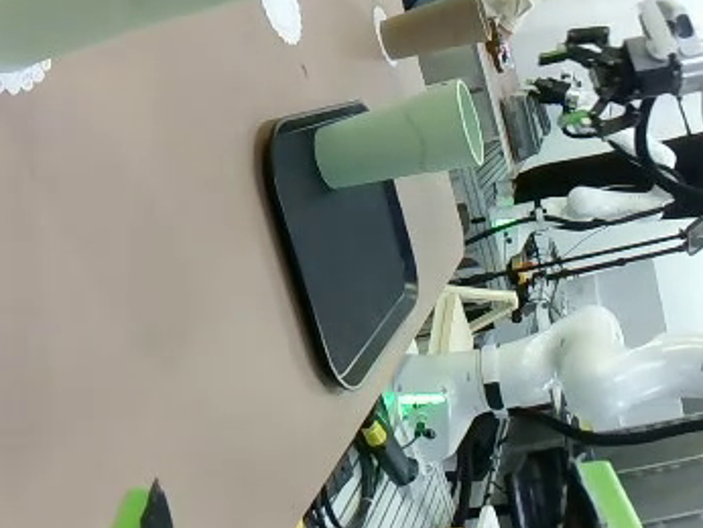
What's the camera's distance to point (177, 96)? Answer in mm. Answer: 533 mm
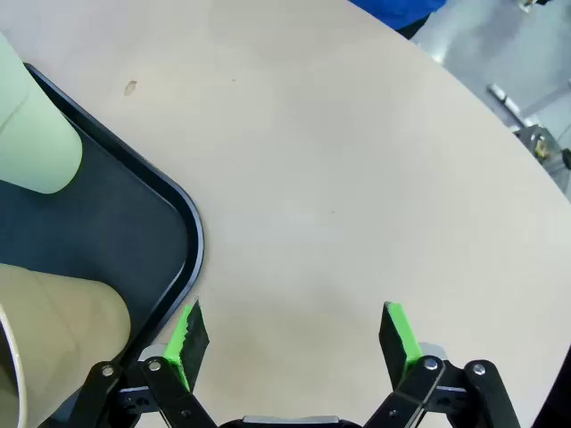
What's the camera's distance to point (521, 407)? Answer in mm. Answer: 261 mm
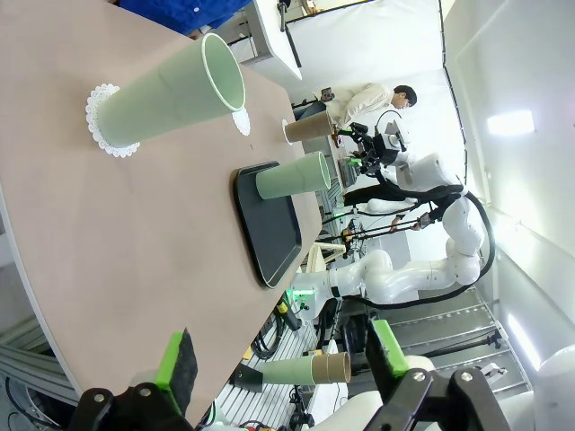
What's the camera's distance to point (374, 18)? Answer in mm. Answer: 3188 mm
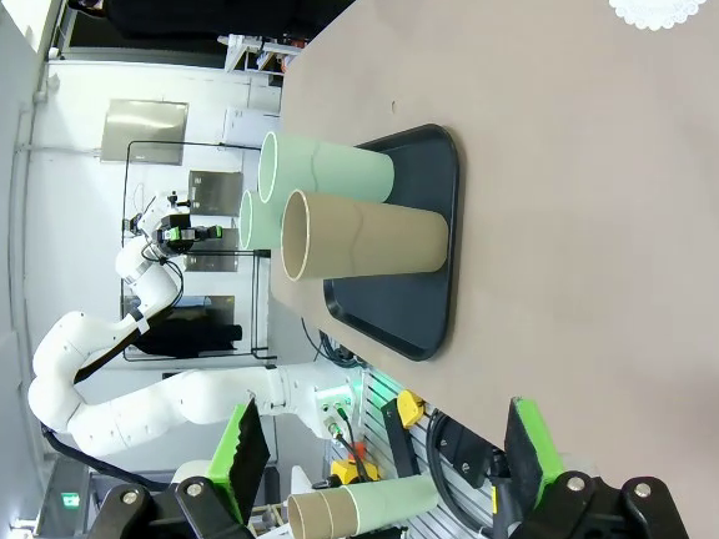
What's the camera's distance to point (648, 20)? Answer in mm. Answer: 243 mm
